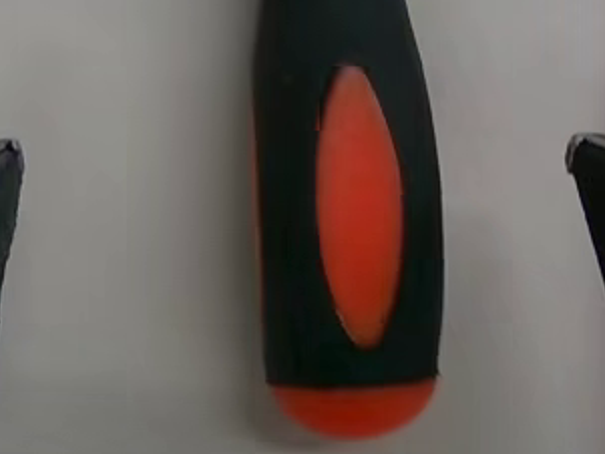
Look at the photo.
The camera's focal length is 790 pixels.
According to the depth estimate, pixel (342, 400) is 4.1 inches from the camera.
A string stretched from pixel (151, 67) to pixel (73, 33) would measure 0.5 inches.
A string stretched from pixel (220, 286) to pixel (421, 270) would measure 1.1 inches.
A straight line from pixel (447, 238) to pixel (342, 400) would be 1.1 inches long.
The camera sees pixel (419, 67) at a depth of 4.3 inches.
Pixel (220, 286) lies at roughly 4.4 inches from the camera.
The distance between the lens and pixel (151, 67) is 4.5 inches.
